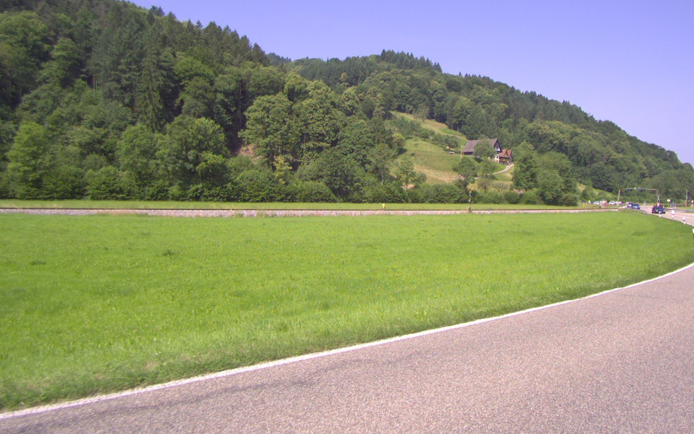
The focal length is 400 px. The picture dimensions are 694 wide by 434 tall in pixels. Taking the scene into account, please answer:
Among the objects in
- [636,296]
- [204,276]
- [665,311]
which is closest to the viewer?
[665,311]

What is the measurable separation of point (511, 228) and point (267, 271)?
2841 cm

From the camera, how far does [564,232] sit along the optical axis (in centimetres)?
3556

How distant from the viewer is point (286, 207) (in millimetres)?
59611

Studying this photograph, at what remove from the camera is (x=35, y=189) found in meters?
72.9

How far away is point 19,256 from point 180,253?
6678 mm

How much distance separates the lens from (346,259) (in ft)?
68.2

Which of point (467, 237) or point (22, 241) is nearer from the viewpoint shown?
point (22, 241)

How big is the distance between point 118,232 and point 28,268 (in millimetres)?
11888

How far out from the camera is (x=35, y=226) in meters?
28.3

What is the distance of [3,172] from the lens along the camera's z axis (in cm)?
7322

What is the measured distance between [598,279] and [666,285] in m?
1.25

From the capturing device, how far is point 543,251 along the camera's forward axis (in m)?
25.1

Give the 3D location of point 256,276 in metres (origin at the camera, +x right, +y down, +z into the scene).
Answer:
(-3.59, 2.26, 15.91)

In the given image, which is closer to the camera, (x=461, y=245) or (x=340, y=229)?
(x=461, y=245)

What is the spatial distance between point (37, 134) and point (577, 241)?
86.9 m

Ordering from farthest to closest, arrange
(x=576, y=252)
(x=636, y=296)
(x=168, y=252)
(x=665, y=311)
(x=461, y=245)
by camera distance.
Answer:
(x=461, y=245) → (x=576, y=252) → (x=168, y=252) → (x=636, y=296) → (x=665, y=311)

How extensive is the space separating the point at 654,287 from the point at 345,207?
57.3 metres

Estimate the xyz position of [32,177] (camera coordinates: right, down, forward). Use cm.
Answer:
(-5949, -716, 7511)

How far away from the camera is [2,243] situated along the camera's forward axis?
21116 millimetres

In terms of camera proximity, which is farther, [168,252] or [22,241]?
[22,241]

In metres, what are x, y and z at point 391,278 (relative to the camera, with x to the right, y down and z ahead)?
(1.72, 2.32, 15.87)

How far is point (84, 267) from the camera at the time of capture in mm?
16367
